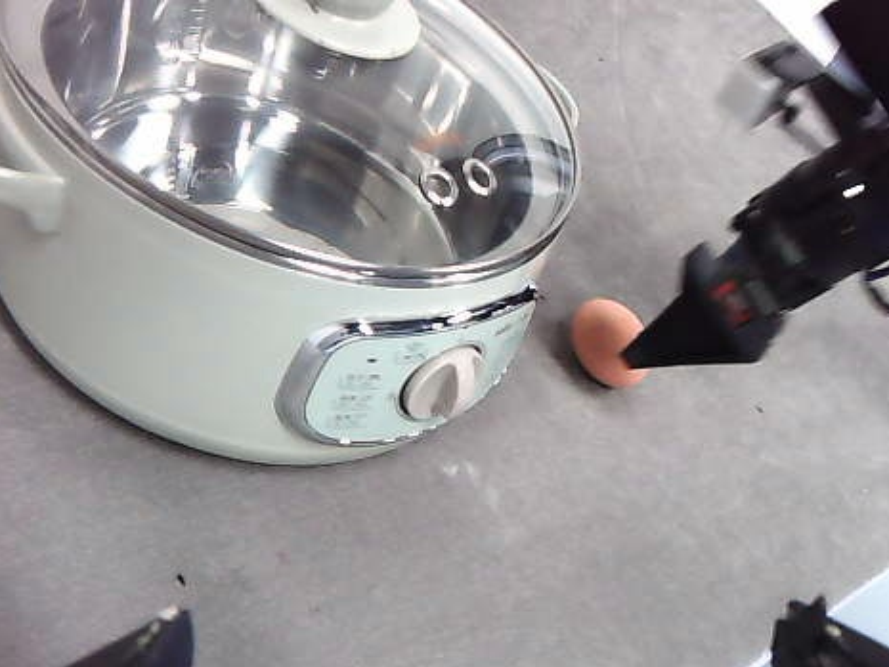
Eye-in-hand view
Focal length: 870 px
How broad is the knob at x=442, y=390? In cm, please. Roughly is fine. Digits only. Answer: 4
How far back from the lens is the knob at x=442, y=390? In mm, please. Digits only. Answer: 355
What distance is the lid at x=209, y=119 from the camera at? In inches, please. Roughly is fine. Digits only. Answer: 17
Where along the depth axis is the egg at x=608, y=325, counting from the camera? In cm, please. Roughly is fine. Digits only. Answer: 52
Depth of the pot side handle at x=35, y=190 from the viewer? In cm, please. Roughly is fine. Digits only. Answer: 29
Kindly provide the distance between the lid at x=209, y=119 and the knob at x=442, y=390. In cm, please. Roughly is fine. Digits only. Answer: 19
